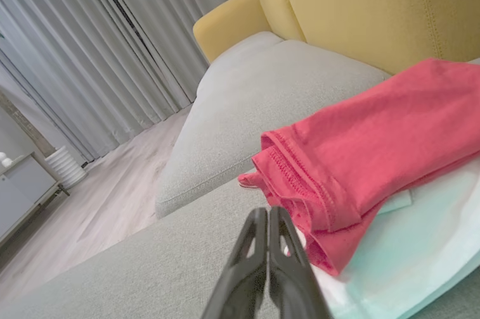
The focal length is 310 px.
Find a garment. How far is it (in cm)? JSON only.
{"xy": [434, 234], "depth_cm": 16.9}
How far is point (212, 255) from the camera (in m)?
0.290
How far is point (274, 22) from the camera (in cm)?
206.8
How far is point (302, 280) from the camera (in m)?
0.073
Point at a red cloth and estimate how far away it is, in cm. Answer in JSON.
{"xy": [395, 136], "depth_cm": 19.2}
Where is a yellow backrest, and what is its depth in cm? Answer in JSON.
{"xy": [395, 1], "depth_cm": 50.9}
